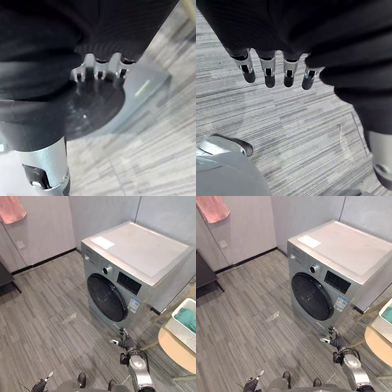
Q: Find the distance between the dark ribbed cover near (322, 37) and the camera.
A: 6 centimeters
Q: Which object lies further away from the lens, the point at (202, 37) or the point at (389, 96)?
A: the point at (202, 37)
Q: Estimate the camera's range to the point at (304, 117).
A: 70 centimeters
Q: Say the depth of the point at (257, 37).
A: 7 centimeters
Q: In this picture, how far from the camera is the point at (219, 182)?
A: 13 centimeters
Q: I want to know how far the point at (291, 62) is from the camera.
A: 14 centimeters
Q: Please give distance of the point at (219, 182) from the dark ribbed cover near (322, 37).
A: 17 centimeters
